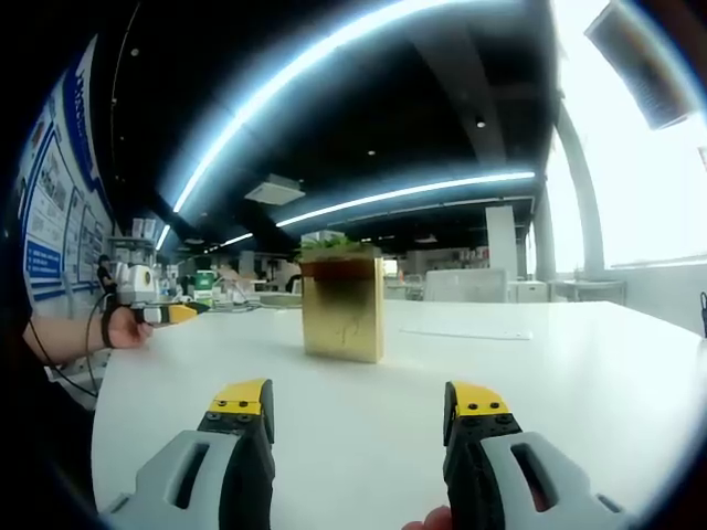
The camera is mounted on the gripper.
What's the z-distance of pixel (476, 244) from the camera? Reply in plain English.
Estimated at 4.95 metres.
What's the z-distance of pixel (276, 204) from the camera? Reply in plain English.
Estimated at 4.43 metres.
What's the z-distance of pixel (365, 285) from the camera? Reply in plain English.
Estimated at 0.34 metres.
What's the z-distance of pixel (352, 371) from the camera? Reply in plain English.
Estimated at 0.29 metres.
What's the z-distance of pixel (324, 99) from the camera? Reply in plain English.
Estimated at 2.06 metres.
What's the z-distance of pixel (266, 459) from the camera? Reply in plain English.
Estimated at 0.06 metres.
